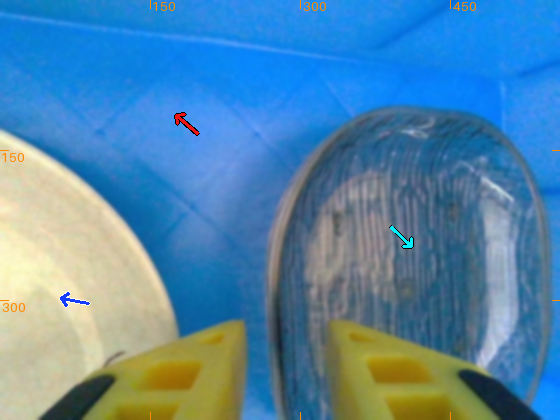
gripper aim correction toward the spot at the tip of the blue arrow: 61 mm left; 10 mm up.
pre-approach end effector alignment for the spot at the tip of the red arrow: 35 mm left; 51 mm up.
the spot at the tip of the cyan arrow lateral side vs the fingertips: Right.
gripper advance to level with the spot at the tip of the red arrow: 43 mm.
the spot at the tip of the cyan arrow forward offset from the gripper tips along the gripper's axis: 52 mm.
